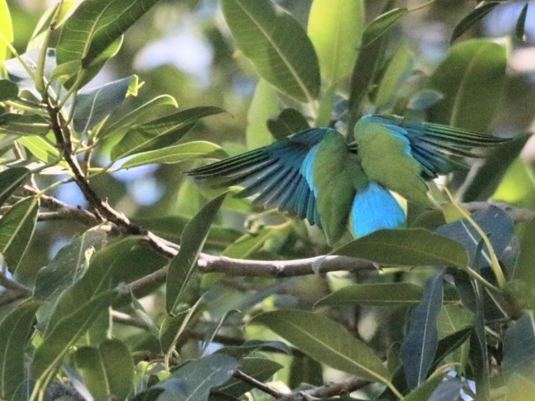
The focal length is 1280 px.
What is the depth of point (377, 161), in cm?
93.7
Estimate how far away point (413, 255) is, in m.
0.725
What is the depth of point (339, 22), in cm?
110.5
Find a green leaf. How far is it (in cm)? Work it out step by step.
Location: (327, 342)
Edge pixels: (263, 313), (390, 377)
Apparent span = √((390 - 263)² + (377 - 313)²) = 142 px
Real span ≈ 8.5 cm
Distance = focal length × real span / apparent span = 1280 × 8.5 / 142 = 76.6 cm
